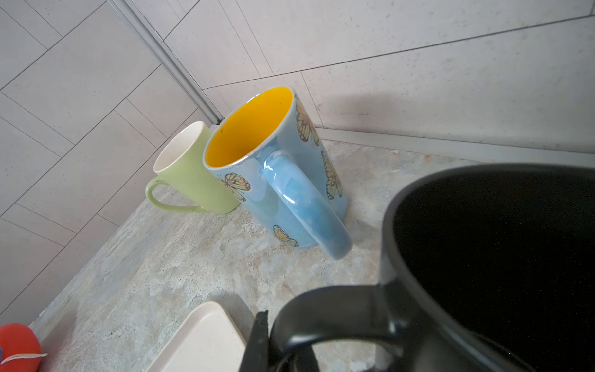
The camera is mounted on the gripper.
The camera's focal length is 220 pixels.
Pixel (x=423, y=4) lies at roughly 7.0 inches from the camera.
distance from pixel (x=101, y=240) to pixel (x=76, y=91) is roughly 13.3 inches
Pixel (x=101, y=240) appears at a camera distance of 20.8 inches.
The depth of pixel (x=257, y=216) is 7.1 inches.
